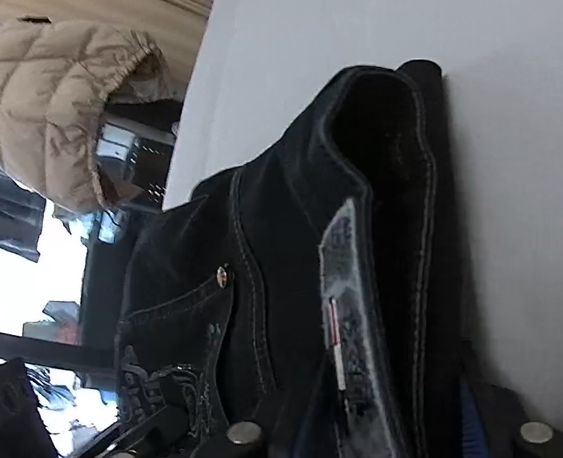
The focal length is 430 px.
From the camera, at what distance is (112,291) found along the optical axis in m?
1.380

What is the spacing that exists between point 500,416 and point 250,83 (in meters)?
0.327

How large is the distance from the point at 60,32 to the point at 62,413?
2029 millimetres

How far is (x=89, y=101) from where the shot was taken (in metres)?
1.045

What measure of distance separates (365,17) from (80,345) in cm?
127.9

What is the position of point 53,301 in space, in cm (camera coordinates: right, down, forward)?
(-141.5, 41.1, 231.9)

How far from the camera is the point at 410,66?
0.164 m

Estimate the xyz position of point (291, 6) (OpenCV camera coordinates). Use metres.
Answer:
(0.000, -0.188, 0.332)

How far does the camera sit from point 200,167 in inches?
15.73

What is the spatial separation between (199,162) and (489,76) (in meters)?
0.309

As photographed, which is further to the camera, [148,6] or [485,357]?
[148,6]

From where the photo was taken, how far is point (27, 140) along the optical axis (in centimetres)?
99.4

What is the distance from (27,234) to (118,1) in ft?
4.769

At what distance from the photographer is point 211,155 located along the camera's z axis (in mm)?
380

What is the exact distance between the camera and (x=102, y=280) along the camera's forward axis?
137.4 cm

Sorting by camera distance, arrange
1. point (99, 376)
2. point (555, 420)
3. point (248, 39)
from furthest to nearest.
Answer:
point (99, 376) > point (248, 39) > point (555, 420)

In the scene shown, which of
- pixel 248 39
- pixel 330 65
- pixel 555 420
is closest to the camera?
pixel 555 420

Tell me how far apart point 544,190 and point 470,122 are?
4.3 centimetres

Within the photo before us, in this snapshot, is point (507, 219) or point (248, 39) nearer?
point (507, 219)

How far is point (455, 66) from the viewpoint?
0.157 m

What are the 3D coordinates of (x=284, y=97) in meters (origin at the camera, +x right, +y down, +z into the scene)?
(0.000, -0.089, 0.285)

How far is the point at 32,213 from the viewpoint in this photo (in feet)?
6.863
